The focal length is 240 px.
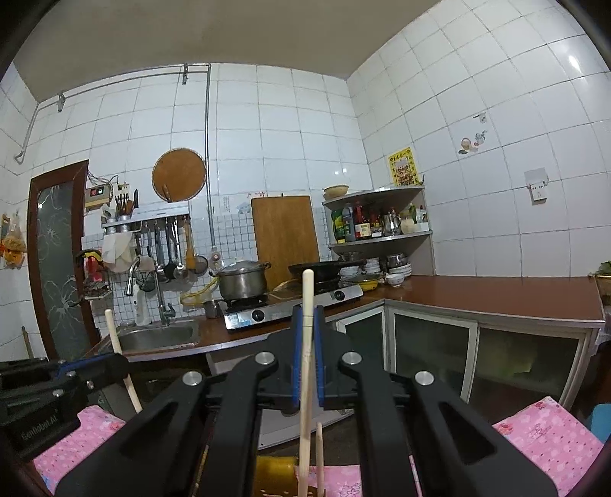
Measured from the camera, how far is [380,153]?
70.37 inches

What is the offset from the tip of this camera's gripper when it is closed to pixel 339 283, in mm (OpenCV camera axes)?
(186, 143, 1175)

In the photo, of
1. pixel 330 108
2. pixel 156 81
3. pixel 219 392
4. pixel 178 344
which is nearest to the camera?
pixel 219 392

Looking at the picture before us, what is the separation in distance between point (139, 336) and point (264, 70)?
215.5cm

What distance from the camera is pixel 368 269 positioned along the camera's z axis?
5.487ft

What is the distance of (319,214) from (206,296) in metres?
0.970

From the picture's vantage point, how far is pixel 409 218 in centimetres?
147.2

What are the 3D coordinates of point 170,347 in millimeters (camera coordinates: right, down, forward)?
(-544, 386, 774)

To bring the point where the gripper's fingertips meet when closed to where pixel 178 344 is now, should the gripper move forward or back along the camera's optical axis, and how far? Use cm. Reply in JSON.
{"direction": "forward", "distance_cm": 69.0}

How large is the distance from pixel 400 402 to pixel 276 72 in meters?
2.276

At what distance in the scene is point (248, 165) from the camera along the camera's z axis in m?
1.505

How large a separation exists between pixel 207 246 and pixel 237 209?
0.304m

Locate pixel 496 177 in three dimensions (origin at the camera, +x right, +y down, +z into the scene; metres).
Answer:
(1.081, -0.417, 0.962)

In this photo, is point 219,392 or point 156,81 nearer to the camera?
point 219,392

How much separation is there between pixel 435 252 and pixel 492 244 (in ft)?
1.501

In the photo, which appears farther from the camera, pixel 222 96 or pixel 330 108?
pixel 330 108

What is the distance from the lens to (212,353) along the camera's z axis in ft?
2.769

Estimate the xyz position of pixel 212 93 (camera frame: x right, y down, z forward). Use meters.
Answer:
(-0.714, -1.200, 1.389)

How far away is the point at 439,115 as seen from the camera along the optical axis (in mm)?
1199

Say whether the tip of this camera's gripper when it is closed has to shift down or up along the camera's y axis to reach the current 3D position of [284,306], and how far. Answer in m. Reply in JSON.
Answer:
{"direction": "down", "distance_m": 0.208}

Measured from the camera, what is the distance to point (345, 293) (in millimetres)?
1169

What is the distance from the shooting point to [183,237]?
126.1 cm

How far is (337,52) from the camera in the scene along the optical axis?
1506 mm

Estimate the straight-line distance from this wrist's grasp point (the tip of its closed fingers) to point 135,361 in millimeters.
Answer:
1042

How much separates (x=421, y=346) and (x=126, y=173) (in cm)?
200.0

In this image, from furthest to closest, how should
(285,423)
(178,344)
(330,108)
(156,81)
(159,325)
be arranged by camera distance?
(330,108)
(156,81)
(159,325)
(285,423)
(178,344)
